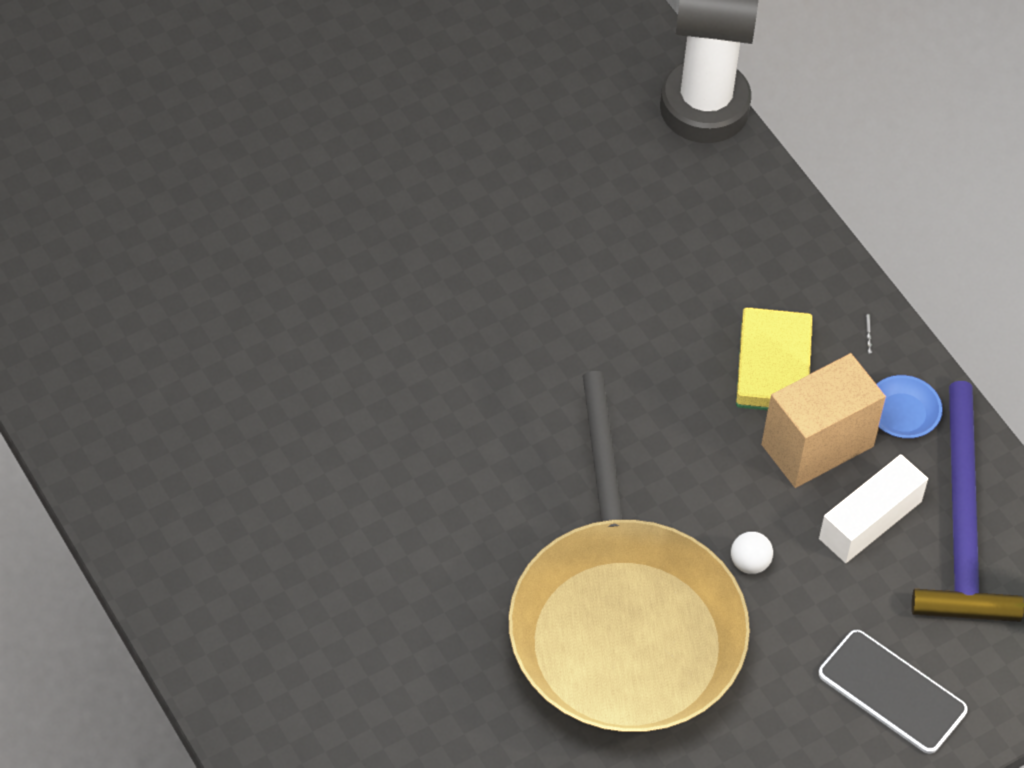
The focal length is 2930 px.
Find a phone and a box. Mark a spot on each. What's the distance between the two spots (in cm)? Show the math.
Phone: at (893, 691), depth ≈ 292.5 cm
Box: at (823, 420), depth ≈ 299.3 cm
Gap in the image plane ≈ 27.7 cm
Depth gap = 299.3 - 292.5 = 6.8 cm
Straight-line distance = √(gap in the image plane² + depth gap²) = √(27.7² + 6.8²) = 28.5 cm
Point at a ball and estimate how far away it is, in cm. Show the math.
Location: (751, 552)
Edges: (731, 553), (772, 553)
Size in the image = 772 - 731 = 41 px
Actual size ≈ 4.2 cm
Distance from the camera = focal length · actual size / size in the image = 2930 · 4.2 / 41 = 300.1 cm
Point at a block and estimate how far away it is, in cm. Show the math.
Location: (873, 508)
Edges: (827, 545), (919, 471)
Size in the image = √((919 - 827)² + (545 - 471)²) = 118 px
Actual size ≈ 12.3 cm
Distance from the camera = focal length · actual size / size in the image = 2930 · 12.3 / 118 = 305.4 cm
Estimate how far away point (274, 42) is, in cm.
337.5
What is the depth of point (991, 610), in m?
2.96
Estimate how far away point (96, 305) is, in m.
3.17
